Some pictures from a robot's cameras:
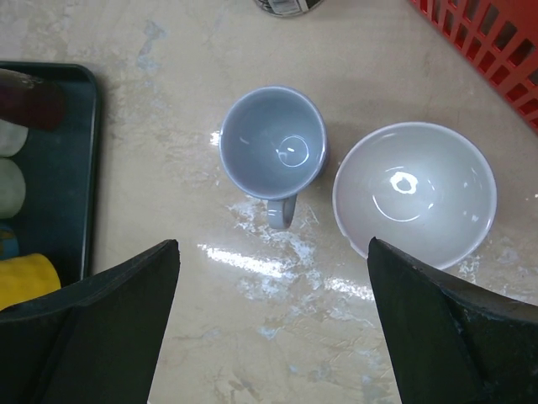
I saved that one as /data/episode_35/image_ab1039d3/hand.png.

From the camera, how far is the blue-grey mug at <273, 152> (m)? 0.322
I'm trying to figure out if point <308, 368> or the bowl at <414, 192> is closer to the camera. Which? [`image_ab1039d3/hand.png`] bowl at <414, 192>
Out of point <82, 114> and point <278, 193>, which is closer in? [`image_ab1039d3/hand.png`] point <278, 193>
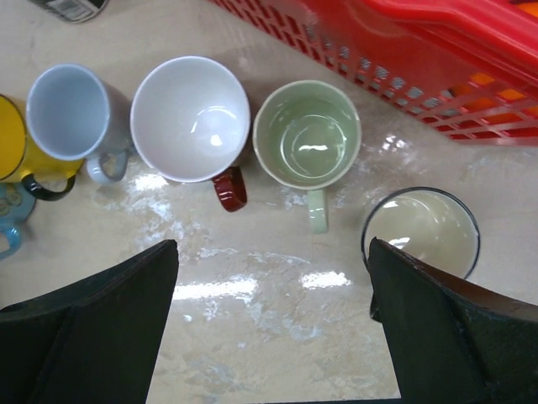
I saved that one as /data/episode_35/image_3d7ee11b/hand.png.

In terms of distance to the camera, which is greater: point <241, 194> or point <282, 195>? point <282, 195>
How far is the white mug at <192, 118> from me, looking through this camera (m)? 0.353
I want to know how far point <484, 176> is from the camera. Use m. 0.324
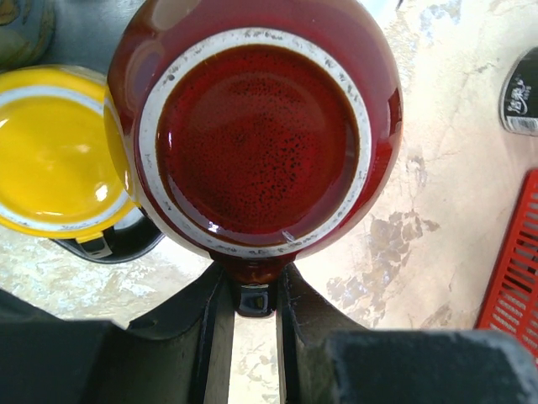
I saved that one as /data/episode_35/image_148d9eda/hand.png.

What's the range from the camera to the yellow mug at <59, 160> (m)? 0.151
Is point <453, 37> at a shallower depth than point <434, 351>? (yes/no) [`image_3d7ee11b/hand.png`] No
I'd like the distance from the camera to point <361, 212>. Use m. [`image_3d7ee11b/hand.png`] 0.347
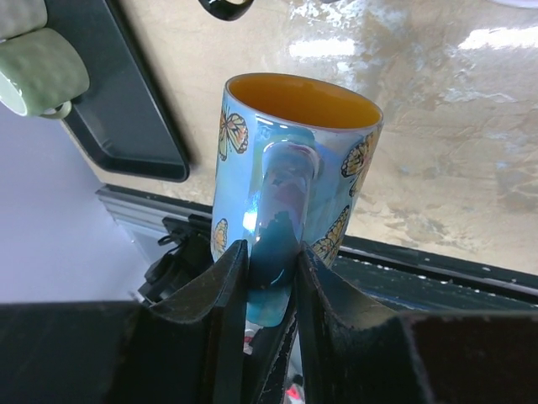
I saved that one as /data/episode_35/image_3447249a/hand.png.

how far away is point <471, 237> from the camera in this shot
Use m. 0.324
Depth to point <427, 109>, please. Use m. 0.263
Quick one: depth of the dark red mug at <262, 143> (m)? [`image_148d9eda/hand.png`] 0.084
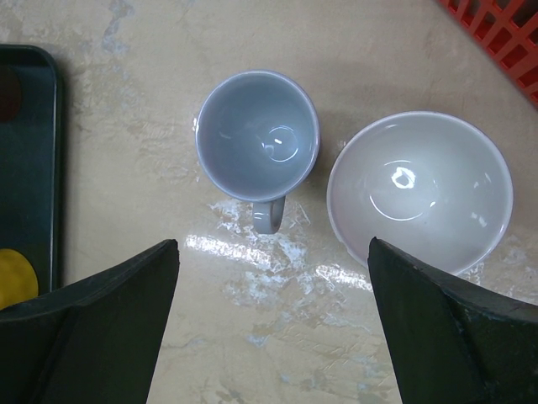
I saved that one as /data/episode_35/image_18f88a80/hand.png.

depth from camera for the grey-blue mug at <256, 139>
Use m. 0.284
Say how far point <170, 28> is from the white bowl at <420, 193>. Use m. 0.284
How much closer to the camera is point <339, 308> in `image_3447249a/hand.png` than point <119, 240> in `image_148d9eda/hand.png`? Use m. 0.176
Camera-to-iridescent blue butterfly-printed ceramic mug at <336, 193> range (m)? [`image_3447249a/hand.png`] 0.154
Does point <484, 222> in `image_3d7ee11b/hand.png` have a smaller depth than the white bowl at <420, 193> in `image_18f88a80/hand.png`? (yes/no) No
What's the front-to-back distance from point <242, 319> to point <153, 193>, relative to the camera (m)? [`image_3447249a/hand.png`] 0.479
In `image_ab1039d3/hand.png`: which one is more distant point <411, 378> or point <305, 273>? point <305, 273>
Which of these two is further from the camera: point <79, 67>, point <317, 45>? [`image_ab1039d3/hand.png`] point <79, 67>
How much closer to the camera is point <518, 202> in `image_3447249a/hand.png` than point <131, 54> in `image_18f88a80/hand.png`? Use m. 0.060
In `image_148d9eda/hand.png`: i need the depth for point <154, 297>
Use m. 0.292
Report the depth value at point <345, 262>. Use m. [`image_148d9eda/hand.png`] 0.375
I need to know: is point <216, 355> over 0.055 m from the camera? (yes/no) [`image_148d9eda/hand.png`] Yes
